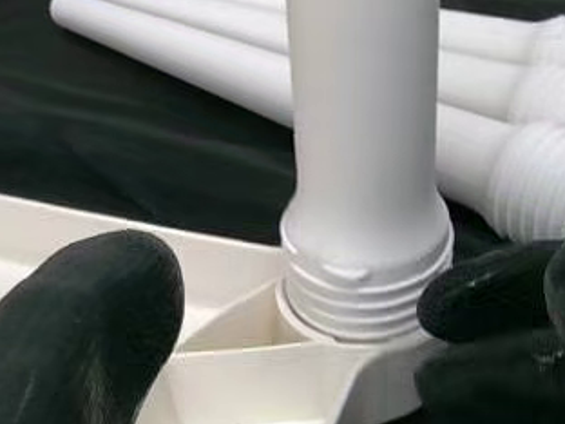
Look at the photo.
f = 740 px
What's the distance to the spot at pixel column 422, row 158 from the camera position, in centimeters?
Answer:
approximately 17.4cm
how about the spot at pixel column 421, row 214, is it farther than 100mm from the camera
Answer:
yes
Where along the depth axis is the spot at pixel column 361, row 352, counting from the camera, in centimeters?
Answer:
approximately 18.9cm
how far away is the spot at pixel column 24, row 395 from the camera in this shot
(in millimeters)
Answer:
approximately 62mm
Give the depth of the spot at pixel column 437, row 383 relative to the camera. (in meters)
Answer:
approximately 0.175m
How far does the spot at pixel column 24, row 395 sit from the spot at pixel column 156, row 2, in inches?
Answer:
approximately 16.5in
